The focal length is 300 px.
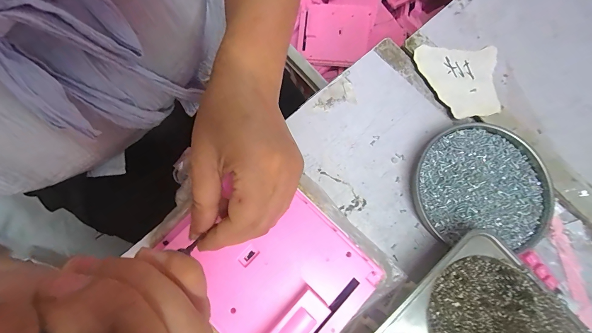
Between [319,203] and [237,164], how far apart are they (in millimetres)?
122

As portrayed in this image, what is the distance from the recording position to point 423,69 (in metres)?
0.347

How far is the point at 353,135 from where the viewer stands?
1.098 ft

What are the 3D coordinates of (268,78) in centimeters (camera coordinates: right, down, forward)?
(-2.0, -6.6, 22.2)

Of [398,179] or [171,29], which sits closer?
[171,29]

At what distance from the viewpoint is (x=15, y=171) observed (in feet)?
0.721

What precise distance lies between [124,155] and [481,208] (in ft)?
1.329

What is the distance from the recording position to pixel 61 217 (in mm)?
430

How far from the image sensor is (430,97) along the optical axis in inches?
13.73

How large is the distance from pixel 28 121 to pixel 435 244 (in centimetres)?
36.1

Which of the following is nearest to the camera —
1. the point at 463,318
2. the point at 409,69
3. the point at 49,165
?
the point at 49,165

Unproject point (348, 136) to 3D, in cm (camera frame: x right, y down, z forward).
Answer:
(5.9, -3.4, 33.4)

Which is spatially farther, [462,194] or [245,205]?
[462,194]

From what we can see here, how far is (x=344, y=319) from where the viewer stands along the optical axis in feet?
0.794

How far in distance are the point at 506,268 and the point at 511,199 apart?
81 millimetres

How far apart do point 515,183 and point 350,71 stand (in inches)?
8.48

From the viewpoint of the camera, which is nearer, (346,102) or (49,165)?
(49,165)

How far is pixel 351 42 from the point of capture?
675 millimetres

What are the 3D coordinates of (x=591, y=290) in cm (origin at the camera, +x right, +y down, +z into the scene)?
(30.2, 12.7, 30.4)

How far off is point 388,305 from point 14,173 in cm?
33.7

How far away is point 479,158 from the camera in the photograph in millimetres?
321

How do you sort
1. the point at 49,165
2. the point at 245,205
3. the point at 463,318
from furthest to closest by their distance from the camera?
the point at 463,318 → the point at 49,165 → the point at 245,205

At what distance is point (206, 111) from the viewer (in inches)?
7.81
